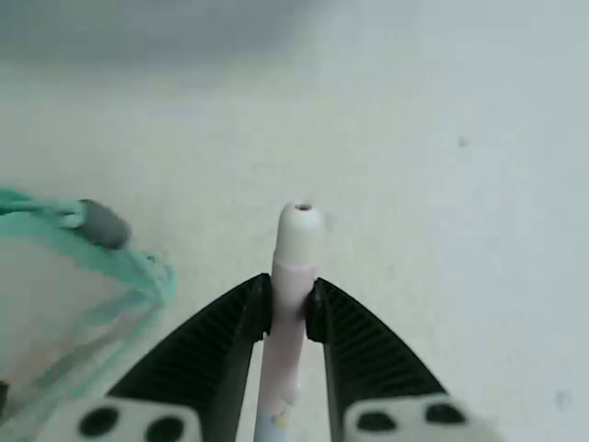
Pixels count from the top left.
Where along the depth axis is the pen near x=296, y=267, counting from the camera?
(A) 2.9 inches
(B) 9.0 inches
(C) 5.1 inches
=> (C)
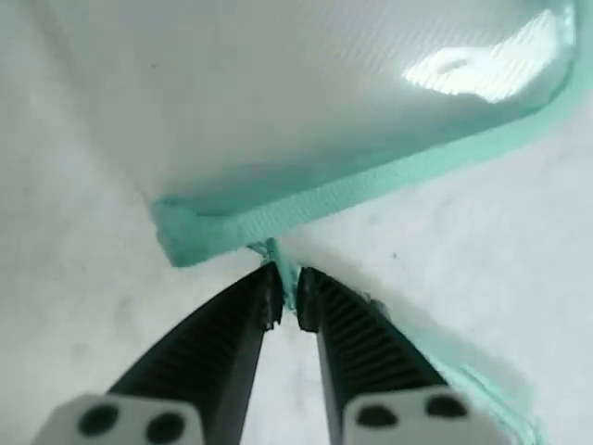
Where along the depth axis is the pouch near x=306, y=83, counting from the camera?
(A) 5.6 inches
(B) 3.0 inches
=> (A)
